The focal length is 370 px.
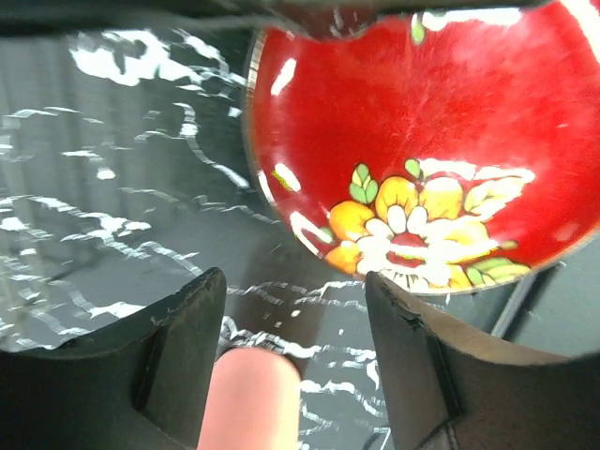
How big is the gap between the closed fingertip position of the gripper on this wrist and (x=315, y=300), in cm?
7.0

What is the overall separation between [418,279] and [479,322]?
6.0 cm

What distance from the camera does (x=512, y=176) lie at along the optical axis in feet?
0.513

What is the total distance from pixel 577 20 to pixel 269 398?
222mm

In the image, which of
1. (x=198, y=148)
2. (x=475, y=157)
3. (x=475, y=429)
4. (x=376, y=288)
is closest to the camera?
(x=475, y=429)

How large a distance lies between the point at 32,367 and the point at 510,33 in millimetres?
168

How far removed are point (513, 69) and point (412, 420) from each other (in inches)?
5.12

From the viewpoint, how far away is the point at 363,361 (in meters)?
0.231

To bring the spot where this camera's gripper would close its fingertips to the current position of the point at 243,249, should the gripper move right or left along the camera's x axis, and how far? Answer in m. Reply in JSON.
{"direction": "left", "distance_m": 0.031}

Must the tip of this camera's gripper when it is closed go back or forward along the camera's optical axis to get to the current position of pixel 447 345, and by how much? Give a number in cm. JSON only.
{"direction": "back", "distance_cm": 7.6}

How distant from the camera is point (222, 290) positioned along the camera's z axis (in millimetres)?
144

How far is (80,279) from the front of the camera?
0.237 meters

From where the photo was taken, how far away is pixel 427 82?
5.64 inches

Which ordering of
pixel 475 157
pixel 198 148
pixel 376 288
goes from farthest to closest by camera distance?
pixel 198 148 → pixel 475 157 → pixel 376 288

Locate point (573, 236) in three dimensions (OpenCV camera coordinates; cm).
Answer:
(11.6, 0.4, 15.4)

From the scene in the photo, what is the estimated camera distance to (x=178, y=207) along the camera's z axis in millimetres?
199

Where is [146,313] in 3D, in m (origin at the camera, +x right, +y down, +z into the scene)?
(-0.040, 0.022, 0.094)

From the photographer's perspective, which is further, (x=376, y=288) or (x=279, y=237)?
(x=279, y=237)

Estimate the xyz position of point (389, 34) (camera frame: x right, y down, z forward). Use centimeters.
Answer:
(3.3, -7.3, 13.7)

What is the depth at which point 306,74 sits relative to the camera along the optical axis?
0.491 ft

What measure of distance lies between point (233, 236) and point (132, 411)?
138mm

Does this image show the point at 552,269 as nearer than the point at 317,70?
No

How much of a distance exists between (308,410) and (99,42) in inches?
10.10

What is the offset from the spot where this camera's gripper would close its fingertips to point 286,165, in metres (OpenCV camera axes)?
(-0.005, -0.048, 0.019)

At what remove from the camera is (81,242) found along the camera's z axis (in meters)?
0.221

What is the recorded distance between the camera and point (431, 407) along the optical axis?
0.254 feet
